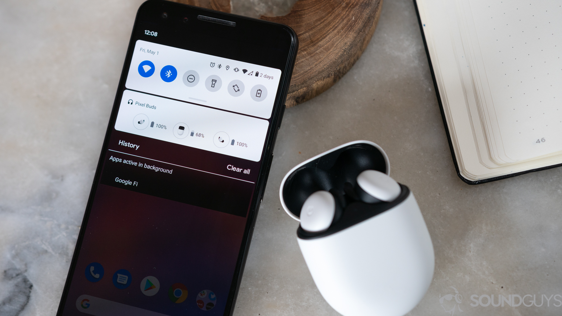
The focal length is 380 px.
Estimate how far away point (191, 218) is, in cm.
15.9
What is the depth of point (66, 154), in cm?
18.8
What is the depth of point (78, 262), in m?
0.162
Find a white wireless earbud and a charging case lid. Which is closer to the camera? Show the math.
White wireless earbud: pixel (378, 186), depth ≈ 12.3 cm
Charging case lid: pixel (333, 166), depth ≈ 15.5 cm
Compare the depths: 12.3 < 15.5
Answer: white wireless earbud
